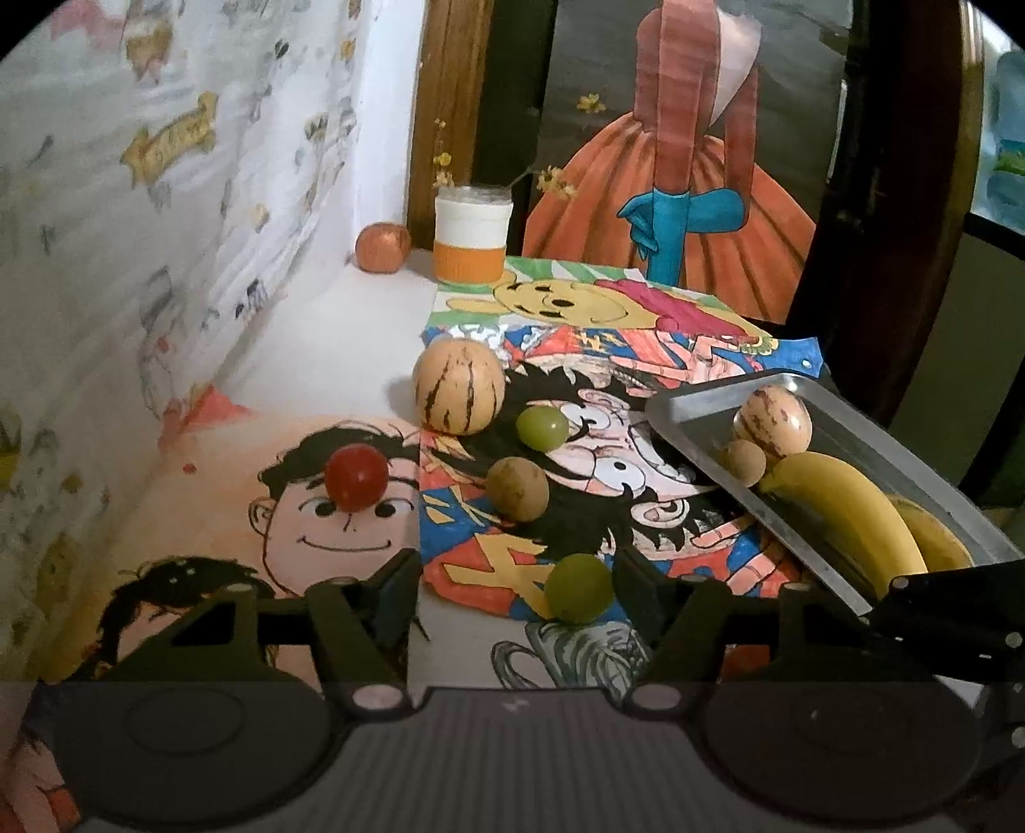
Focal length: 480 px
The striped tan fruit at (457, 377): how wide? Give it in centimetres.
4.9 cm
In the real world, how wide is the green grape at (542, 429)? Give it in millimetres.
28 mm
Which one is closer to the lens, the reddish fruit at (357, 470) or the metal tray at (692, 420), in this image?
The reddish fruit
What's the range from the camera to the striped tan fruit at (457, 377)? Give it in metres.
0.241 m
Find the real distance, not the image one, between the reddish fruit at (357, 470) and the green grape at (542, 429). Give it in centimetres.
10.1 cm
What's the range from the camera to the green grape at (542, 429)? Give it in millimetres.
251 mm
